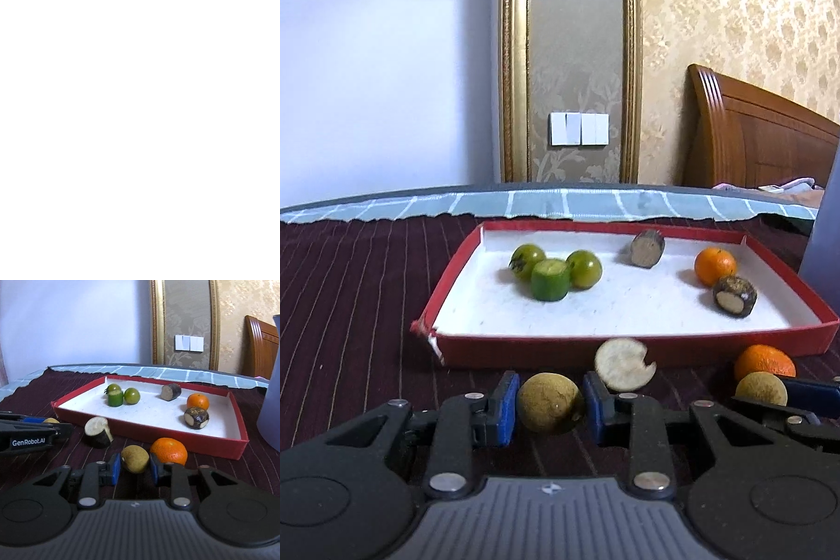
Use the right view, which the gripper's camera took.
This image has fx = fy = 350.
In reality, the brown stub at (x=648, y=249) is 3.4 centimeters wide.
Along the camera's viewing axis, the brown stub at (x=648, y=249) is 34.0 centimeters out.
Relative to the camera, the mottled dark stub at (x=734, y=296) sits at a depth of 26.7 centimeters.
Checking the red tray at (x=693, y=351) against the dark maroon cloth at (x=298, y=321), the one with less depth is the red tray.
